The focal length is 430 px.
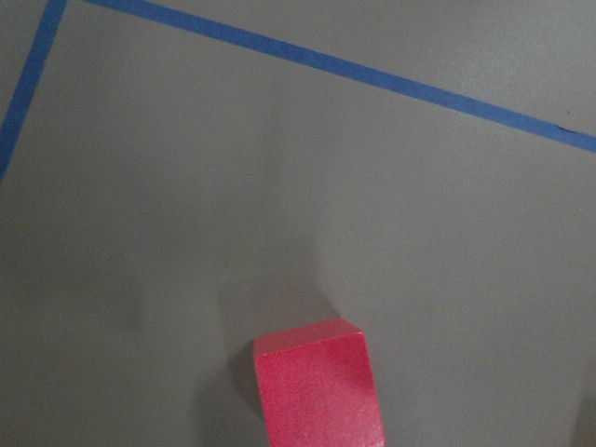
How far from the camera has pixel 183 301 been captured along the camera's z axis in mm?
230

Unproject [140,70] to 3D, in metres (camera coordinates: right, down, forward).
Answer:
(-0.087, -0.086, 0.239)

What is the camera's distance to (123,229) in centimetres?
23.0

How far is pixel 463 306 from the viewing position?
24.6 cm

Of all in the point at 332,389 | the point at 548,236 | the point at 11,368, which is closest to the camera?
the point at 332,389

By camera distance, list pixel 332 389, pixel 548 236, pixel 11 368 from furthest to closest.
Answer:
pixel 548 236 > pixel 11 368 > pixel 332 389

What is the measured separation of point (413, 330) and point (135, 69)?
212 millimetres

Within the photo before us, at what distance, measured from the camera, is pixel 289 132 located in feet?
0.802

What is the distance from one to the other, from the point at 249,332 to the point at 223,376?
1.03 inches

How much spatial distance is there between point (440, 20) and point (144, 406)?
0.275 metres

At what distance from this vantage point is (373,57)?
254 mm

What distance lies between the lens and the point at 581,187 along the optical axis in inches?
10.24

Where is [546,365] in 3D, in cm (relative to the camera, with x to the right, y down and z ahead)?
(14.3, 8.1, 24.8)

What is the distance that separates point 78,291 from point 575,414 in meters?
0.285

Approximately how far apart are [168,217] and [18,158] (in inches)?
3.31

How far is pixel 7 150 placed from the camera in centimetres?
22.8

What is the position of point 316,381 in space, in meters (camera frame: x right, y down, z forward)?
(0.008, 0.067, 0.185)

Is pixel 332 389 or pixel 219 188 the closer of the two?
pixel 332 389

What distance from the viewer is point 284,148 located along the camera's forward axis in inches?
9.58

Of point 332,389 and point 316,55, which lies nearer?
point 332,389

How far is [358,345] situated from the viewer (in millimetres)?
187

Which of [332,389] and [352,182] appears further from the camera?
[352,182]
